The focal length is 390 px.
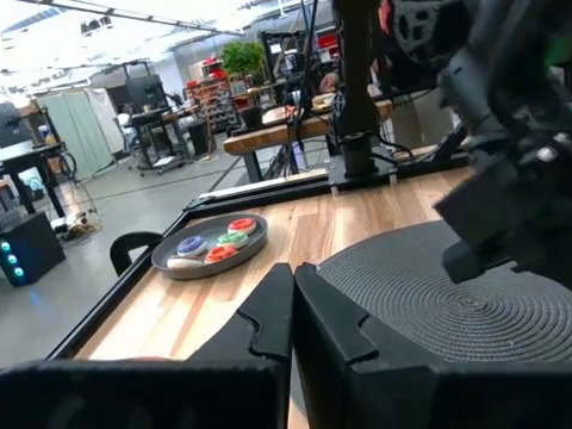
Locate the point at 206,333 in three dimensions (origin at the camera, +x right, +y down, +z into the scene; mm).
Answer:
(-92, 136, 437)

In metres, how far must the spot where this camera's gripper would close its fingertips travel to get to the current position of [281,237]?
0.528

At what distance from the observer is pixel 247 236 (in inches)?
24.59

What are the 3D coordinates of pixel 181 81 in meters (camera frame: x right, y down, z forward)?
(-1.439, -1.830, 5.236)

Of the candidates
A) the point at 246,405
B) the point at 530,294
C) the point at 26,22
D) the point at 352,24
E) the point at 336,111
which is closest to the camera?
the point at 246,405

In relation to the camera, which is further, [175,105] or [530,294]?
[175,105]

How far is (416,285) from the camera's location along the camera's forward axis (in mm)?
426

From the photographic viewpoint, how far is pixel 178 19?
5.037m

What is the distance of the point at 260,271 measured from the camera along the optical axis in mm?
548

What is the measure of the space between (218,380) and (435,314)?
0.383m

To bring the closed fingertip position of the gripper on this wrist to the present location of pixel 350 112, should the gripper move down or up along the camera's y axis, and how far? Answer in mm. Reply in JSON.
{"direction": "up", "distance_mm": 196}

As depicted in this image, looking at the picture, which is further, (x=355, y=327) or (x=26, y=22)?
(x=26, y=22)

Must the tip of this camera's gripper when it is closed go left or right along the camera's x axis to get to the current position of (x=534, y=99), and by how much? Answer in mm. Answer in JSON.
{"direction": "right", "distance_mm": 144}

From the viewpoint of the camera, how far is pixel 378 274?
466 millimetres

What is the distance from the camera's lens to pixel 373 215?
0.634 m

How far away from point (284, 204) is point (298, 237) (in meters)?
0.174

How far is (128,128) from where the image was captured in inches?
191.00

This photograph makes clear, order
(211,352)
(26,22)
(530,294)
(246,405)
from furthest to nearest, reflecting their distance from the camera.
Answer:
(26,22) > (530,294) > (211,352) > (246,405)

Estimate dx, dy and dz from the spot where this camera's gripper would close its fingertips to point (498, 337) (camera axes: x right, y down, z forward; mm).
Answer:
(174, 83, 221)

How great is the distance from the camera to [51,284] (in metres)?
2.933

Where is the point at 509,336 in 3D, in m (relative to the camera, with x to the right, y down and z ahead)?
(0.185, 0.102, 0.330)

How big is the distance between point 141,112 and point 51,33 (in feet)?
4.865

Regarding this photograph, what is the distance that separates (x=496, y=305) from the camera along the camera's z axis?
1.212 ft

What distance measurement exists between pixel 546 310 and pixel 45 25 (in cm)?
592.0

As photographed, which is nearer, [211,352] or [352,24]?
[211,352]

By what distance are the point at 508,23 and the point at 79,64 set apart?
5789 millimetres

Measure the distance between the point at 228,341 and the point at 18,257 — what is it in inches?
144.76
